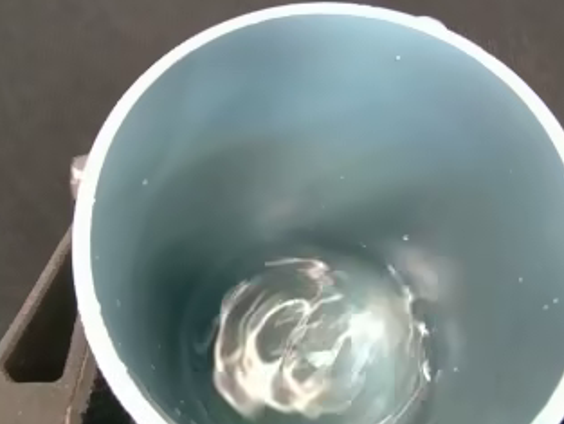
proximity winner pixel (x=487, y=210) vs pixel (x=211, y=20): pixel (x=487, y=210)
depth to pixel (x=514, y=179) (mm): 91
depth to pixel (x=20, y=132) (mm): 193
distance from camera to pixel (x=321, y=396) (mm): 134
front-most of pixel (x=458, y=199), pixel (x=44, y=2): pixel (x=458, y=199)
